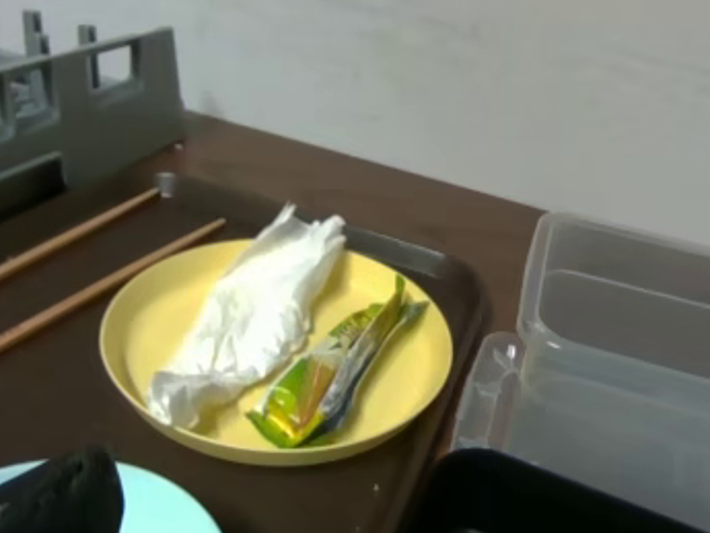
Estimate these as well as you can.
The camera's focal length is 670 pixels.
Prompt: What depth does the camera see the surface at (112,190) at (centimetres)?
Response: About 51.8cm

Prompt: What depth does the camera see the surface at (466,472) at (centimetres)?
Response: About 27.9cm

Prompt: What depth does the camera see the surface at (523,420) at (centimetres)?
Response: About 28.4cm

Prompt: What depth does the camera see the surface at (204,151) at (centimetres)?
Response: About 61.9cm

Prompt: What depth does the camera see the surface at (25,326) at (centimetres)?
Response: About 37.7cm

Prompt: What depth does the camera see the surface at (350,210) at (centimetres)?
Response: About 55.2cm

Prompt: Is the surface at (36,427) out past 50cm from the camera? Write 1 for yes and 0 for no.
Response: 0

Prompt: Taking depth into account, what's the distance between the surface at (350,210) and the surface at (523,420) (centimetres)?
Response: About 30.0cm

